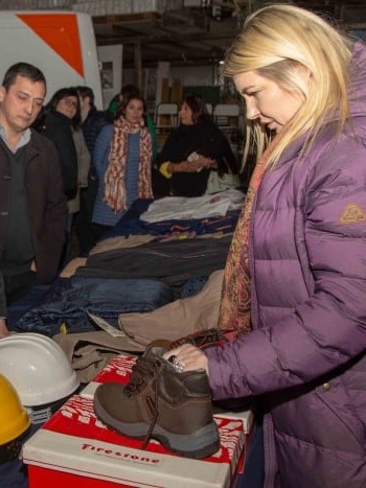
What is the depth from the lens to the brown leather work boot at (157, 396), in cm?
136.8
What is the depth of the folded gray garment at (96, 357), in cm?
212.7
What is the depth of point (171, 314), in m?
2.281
